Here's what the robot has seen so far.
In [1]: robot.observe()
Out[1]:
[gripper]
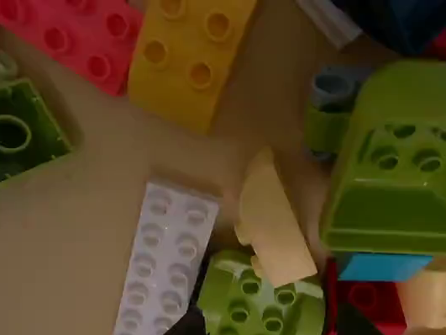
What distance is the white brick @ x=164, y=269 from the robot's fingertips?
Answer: About 3.0 inches.
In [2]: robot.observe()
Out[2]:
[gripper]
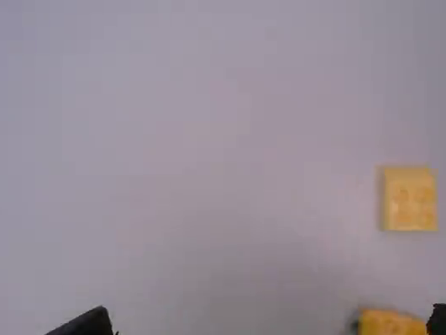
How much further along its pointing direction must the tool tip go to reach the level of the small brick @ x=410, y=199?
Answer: About 5.2 inches.
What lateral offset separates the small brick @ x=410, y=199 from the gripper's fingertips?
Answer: Right by 3.7 inches.
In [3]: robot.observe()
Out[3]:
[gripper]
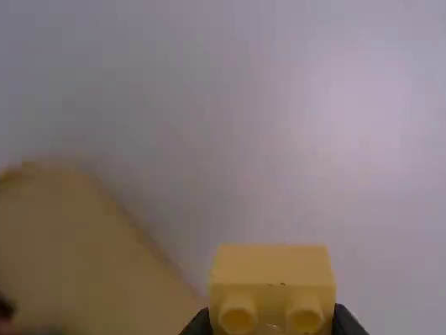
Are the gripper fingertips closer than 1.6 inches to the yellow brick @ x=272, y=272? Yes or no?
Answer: Yes.
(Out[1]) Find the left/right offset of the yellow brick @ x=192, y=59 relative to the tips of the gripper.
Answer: Left by 1.1 inches.
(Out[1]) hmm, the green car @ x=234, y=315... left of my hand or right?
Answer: Left.
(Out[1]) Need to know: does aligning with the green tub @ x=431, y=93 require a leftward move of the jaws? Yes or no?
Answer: No.
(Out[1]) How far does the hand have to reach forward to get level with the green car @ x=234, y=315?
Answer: About 1.6 inches.
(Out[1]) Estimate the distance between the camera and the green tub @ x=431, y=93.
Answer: About 3.3 inches.
